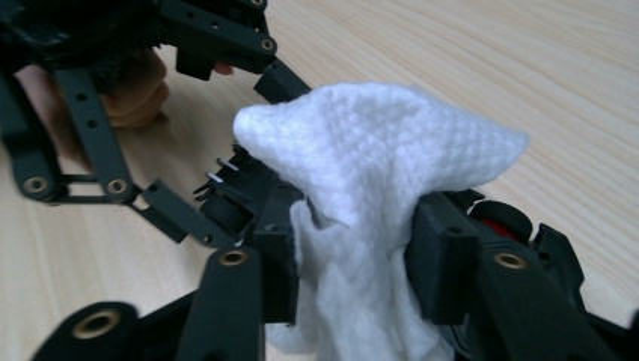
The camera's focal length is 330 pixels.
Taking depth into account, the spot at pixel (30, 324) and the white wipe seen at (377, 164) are 7 inches apart.
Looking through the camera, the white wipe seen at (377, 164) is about 3 inches away.
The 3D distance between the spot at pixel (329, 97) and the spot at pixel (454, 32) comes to 8 inches.
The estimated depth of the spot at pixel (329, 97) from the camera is 3 inches.
